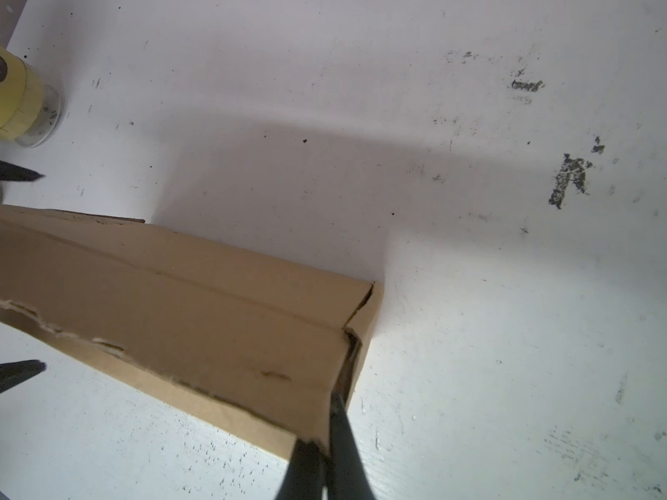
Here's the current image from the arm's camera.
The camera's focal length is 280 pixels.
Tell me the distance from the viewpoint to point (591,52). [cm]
approx. 26.1 cm
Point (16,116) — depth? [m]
approx. 0.353 m
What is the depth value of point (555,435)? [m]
approx. 0.225 m
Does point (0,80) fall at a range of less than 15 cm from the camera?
no
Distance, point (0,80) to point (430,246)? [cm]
approx. 53.7 cm
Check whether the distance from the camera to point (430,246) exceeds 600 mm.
no
